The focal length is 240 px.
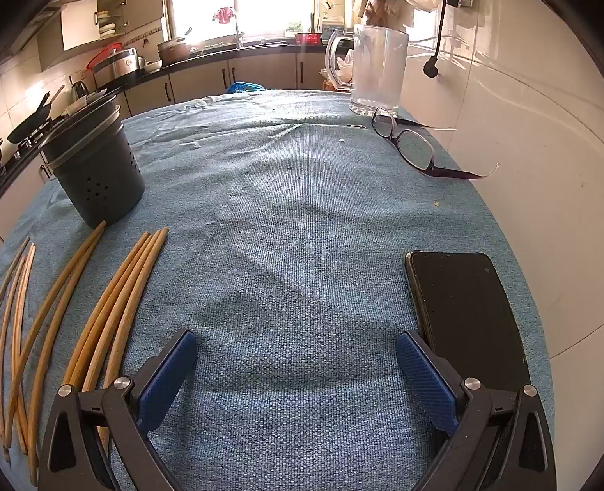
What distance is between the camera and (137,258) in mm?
136

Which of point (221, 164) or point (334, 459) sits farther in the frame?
point (221, 164)

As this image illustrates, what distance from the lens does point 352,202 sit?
0.576ft

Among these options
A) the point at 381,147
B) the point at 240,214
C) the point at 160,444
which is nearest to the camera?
the point at 160,444

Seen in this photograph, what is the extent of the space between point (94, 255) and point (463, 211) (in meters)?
0.316

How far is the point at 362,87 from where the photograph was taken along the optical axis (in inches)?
11.60

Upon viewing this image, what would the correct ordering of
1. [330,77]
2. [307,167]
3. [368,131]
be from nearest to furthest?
[307,167]
[368,131]
[330,77]

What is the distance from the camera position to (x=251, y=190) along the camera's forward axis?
0.602 feet

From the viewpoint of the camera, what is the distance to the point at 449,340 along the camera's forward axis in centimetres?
9.9

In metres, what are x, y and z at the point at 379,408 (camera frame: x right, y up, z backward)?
(0.036, -0.073, -0.086)

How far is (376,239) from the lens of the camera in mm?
152

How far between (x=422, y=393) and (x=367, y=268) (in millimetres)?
78

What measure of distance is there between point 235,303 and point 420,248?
0.399 ft

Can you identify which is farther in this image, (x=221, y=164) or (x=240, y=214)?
(x=221, y=164)

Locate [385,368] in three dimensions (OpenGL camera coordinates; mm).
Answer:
(40, -58, -99)

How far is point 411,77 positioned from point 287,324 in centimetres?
73.8

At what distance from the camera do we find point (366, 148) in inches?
9.40

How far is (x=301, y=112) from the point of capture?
31.1 centimetres

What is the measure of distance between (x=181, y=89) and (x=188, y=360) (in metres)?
1.506

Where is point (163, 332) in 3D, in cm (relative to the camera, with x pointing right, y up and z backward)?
(-7.4, -4.5, -10.7)

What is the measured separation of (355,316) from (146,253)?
13.9 cm

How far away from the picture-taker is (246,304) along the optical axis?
12.1cm

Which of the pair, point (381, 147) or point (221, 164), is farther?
point (381, 147)
